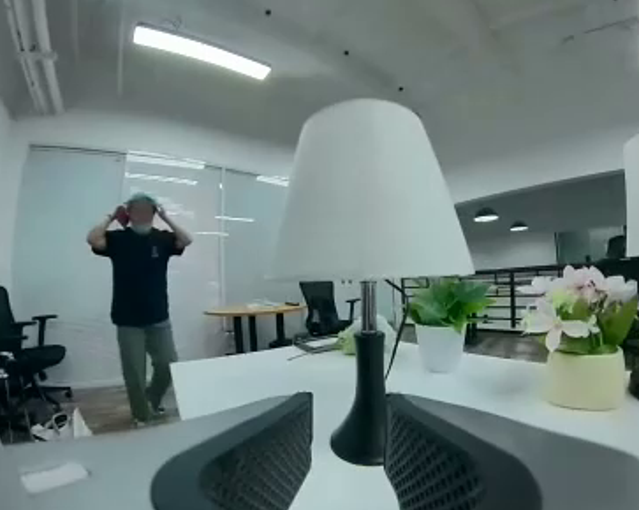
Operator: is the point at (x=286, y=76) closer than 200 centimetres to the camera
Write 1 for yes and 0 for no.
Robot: 0
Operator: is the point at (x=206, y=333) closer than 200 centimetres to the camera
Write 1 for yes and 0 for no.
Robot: 0
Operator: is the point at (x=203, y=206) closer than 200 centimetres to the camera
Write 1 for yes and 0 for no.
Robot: 0
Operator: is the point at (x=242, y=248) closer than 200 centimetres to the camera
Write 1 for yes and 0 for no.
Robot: 0
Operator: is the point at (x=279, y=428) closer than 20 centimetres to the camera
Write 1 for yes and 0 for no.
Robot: 1
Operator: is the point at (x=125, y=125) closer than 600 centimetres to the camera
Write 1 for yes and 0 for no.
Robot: 1
